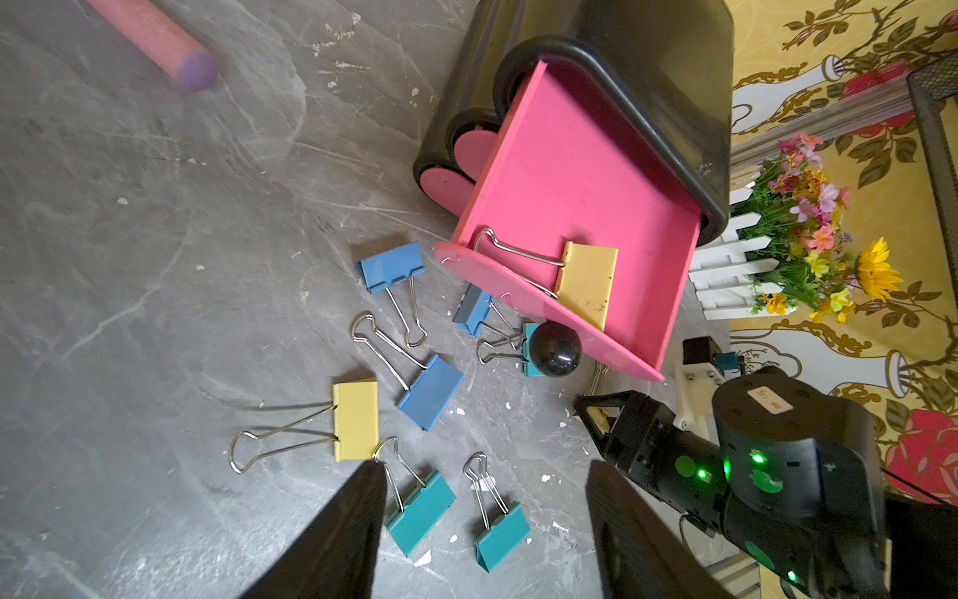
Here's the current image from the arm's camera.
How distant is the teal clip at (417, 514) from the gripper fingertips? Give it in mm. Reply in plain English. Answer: Straight-line range from the fingertips to the teal clip at (417, 514): 196 mm.
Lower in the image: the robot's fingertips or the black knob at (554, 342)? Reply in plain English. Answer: The robot's fingertips are lower in the image.
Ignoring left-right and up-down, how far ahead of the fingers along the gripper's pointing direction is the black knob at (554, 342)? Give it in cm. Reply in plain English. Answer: The axial distance from the jaws to the black knob at (554, 342) is 9.3 cm.
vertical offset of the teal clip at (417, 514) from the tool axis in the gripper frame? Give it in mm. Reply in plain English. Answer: The TCP, moving up or down in gripper coordinates to center on the teal clip at (417, 514), needs to go 167 mm down.
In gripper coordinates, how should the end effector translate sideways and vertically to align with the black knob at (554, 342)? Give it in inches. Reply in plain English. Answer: The in-plane displacement from the gripper axis to the black knob at (554, 342) amounts to 1.6 in right and 0.8 in down.
